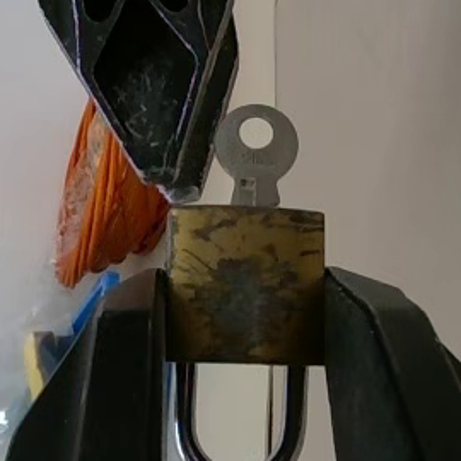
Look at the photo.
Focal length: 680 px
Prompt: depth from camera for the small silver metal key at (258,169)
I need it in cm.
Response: 10.3

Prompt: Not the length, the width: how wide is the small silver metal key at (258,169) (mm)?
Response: 12

